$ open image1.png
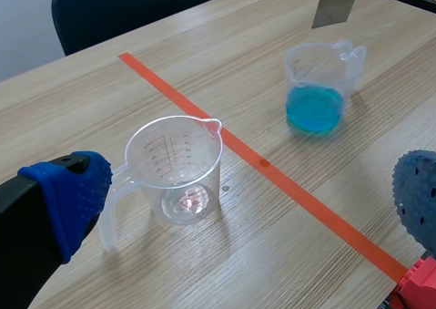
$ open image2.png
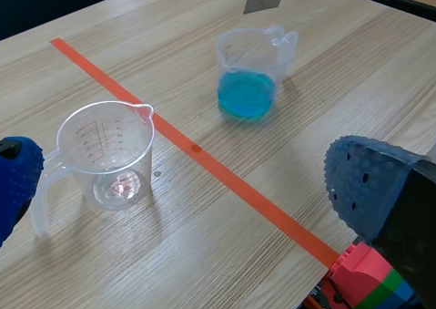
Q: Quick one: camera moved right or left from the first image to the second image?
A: right
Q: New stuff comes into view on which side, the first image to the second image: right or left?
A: right
